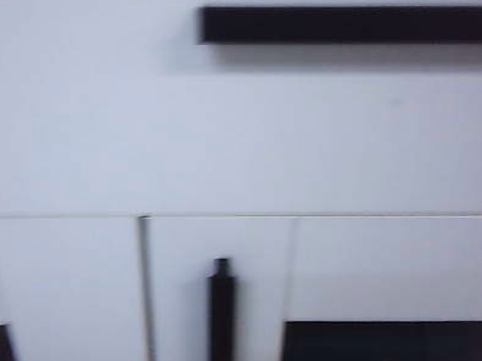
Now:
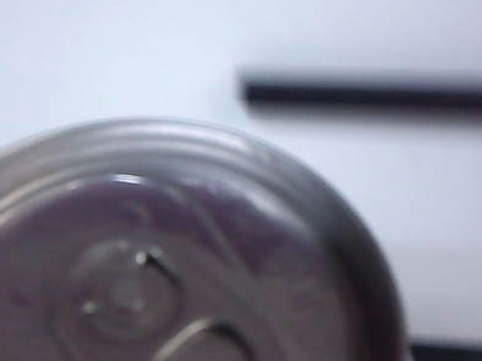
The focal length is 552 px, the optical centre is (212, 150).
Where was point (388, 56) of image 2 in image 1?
out of view
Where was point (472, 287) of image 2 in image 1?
[438, 241]
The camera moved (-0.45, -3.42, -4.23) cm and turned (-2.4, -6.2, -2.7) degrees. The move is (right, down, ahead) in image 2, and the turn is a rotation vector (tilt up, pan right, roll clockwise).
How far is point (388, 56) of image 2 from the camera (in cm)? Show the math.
Same point in image 1: out of view, so can't triangulate
Estimated depth ≈ 22.3 cm
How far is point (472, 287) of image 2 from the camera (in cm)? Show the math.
Same point in image 1: (438, 241)
Lens distortion: small
Without the rotation = (438, 241) rotated by (2.4, 6.2, 2.7) degrees = (505, 234)
Disparity in y = 234 - 287 = -53 px
Pixels from centre = 234 - 150 = 84 px
Depth = (focal length × move down - pixels from centre × move ahead) / disparity = (552 × (-3.42) - 84 × (-4.23)) / (-53) = (-1887.84 - (-355.32)) / (-53) = -1532.52 / (-53) = 28.9 cm
